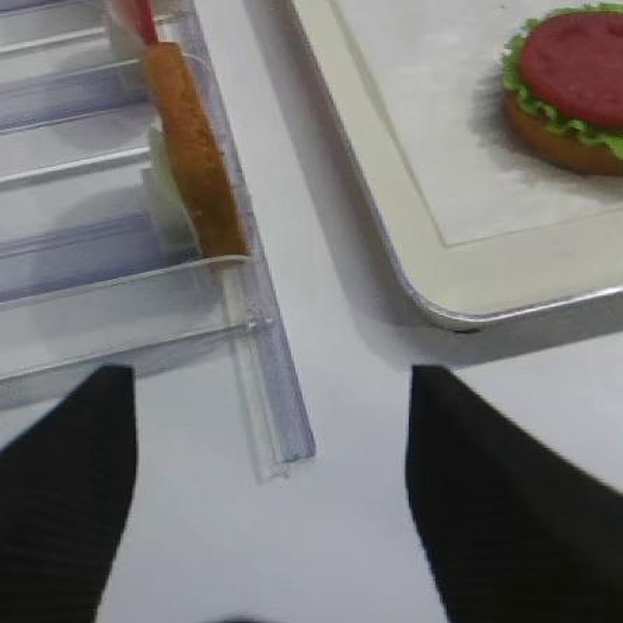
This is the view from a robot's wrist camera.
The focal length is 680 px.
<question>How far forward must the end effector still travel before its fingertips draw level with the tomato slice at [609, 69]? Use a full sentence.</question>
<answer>Projected onto the approach axis, the distance from the fingertips to the tomato slice at [609, 69] comes to 0.251 m.</answer>
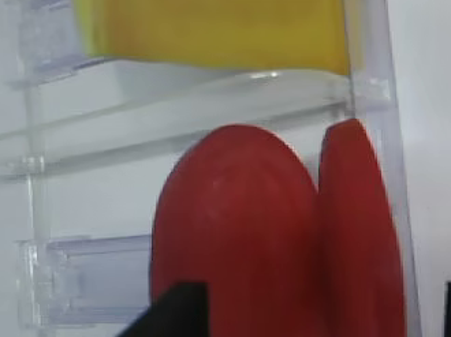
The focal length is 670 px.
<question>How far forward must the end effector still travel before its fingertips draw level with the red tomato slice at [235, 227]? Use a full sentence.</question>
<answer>Projected onto the approach axis, the distance from the fingertips to the red tomato slice at [235, 227] comes to 0.060 m.</answer>
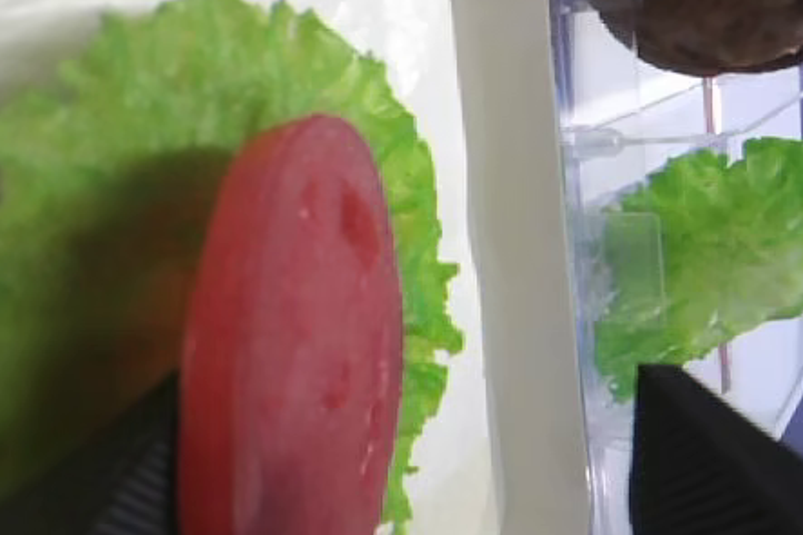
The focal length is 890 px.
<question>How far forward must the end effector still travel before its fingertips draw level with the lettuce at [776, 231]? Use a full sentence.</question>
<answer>Projected onto the approach axis, the distance from the fingertips to the lettuce at [776, 231] comes to 0.170 m.</answer>
